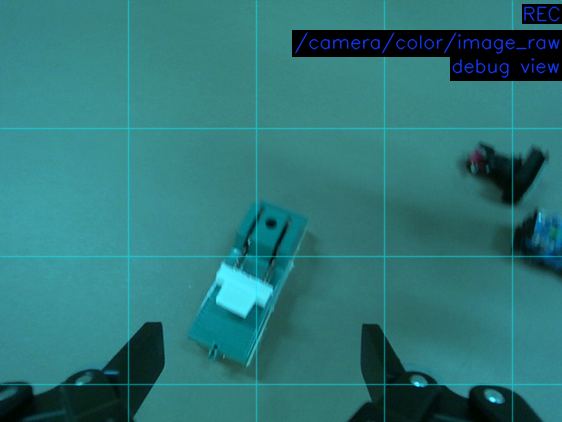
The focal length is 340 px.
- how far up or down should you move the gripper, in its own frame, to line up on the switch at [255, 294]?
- I'd say 0.6 centimetres up.
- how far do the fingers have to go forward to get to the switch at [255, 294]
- I'd say 5.7 centimetres.
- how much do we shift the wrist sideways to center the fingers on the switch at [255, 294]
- It's 0.8 centimetres to the left.
